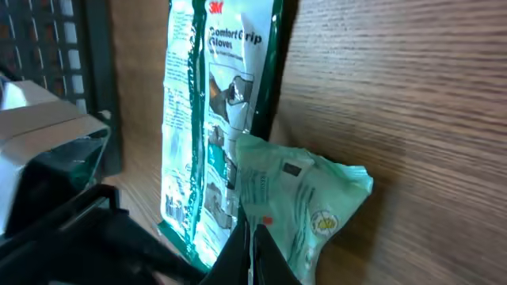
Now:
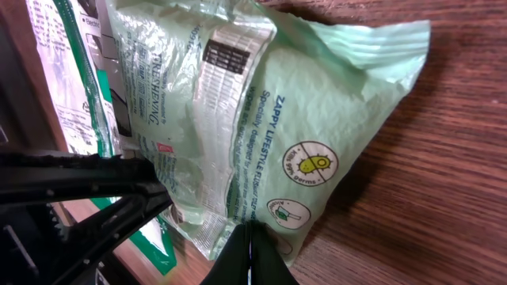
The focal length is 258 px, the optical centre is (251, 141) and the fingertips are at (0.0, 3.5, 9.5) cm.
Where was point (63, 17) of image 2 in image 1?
[191, 109]
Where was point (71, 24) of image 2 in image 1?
[198, 119]
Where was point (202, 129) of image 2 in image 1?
[283, 205]
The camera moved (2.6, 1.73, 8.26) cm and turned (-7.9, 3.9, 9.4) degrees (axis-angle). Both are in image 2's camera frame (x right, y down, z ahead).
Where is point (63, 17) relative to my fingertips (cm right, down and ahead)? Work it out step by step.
In image 1: (191, 109)
Lens distortion: small
With the camera's turn undone = (191, 109) rotated by (7.9, -3.9, -9.4) degrees = (163, 83)
Disparity in x = 163 - 63 = 100 px
Pixels from centre = 163 - 251 = -88 px
Depth = (focal length * move right - pixels from centre * move ahead) / disparity = (258 * 2.6 - (-88) * 8.26) / 100 = (670.8 - (-726.88)) / 100 = 1397.68 / 100 = 14.0 cm
Right of the camera = (x - centre x) * depth / focal length = (63 - 251) * 14.0 / 258 = -10.2 cm
Down from the camera = (y - centre y) * depth / focal length = (17 - 141) * 14.0 / 258 = -6.7 cm
From the fingertips = (right, down, depth) - fingertips = (-10.2, -6.7, 14.0) - (0.0, 3.5, 9.5) = (-10.2, -10.2, 4.5) cm
Is that point where the fingertips would close? no
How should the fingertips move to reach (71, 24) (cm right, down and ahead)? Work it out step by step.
In image 1: (198, 119)
Lens distortion: small
With the camera's turn undone = (198, 119) rotated by (7.9, -3.9, -9.4) degrees = (172, 93)
Disparity in x = 172 - 71 = 101 px
Pixels from centre = 172 - 251 = -79 px
Depth = (focal length * move right - pixels from centre * move ahead) / disparity = (258 * 2.6 - (-79) * 8.26) / 101 = (670.8 - (-652.54)) / 101 = 1323.34 / 101 = 13.1 cm
Right of the camera: about -9.2 cm
Down from the camera: about -6.1 cm
From the fingertips = (right, down, depth) - fingertips = (-9.2, -6.1, 13.1) - (0.0, 3.5, 9.5) = (-9.2, -9.6, 3.6) cm
Is that point where the fingertips would close? no
